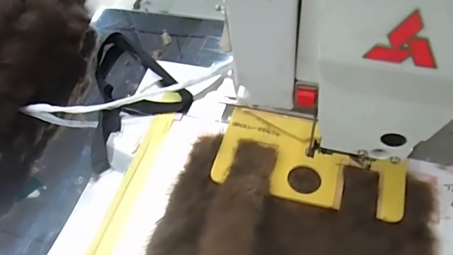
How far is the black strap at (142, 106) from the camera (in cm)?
47.9
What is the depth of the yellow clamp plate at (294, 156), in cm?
39.2
